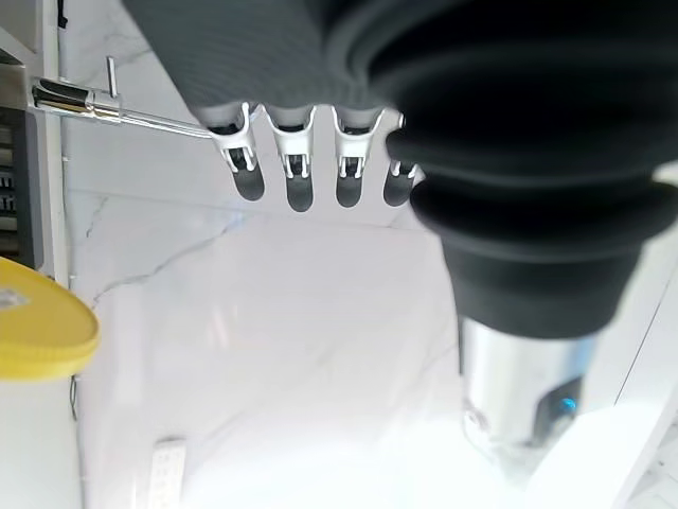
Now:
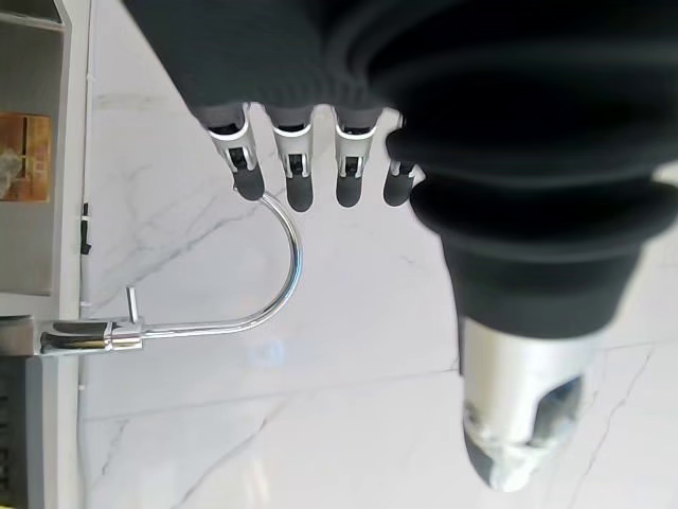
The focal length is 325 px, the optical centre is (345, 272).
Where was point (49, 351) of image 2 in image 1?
[40, 105]
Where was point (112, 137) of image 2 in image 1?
out of view
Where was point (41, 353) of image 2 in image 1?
[35, 106]
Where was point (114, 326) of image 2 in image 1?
[96, 96]
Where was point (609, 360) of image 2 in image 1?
hidden
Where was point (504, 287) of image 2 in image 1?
on the gripper
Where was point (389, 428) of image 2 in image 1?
[331, 259]
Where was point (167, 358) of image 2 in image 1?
[143, 153]
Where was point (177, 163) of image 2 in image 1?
out of view
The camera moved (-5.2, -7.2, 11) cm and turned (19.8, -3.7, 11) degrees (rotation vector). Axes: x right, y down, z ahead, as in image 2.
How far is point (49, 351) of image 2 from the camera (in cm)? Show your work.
Same point in image 1: (40, 105)
Lens distortion: small
Corrected for the turn = (40, 105) rotated by (-19.8, 3.7, -11) degrees = (85, 284)
Parallax in y = 284 - 351 = -67 px
Pixels from centre = 284 - 272 = 12 px
Depth = (focal length * move down - pixels from centre * move ahead) / parallax = (325 * (-7.2) - 12 * 11) / (-67) = (-2340 - 132) / (-67) = -2472 / (-67) = 36.9 cm
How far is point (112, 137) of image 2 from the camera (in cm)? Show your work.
Same point in image 1: out of view, so can't triangulate
Depth ~ 52.8 cm
